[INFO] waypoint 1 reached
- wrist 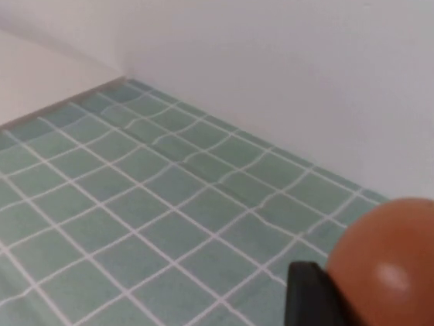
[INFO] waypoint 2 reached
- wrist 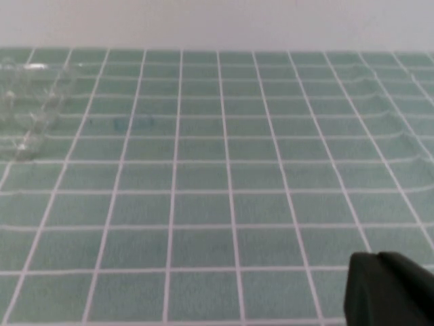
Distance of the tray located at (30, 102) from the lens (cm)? 43.4 cm
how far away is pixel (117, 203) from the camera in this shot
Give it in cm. 32.9 cm
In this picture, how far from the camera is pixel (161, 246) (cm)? 29.8 cm
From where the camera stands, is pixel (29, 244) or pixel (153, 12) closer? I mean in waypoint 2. pixel (29, 244)
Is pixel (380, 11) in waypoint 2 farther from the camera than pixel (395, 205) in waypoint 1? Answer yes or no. yes
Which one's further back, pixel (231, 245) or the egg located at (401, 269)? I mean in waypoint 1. pixel (231, 245)
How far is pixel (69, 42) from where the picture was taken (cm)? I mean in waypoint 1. 69.2 cm
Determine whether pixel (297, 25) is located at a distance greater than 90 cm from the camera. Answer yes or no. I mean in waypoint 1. no
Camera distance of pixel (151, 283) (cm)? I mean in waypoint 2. 27.5 cm
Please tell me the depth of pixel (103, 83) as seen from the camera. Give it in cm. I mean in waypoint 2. 46.7 cm
